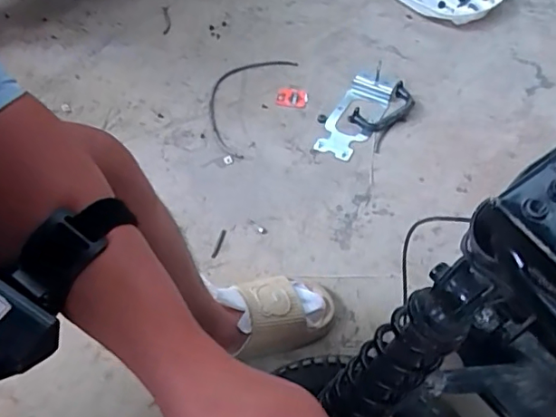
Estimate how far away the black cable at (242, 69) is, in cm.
120.6
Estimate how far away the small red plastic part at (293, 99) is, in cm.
120.4
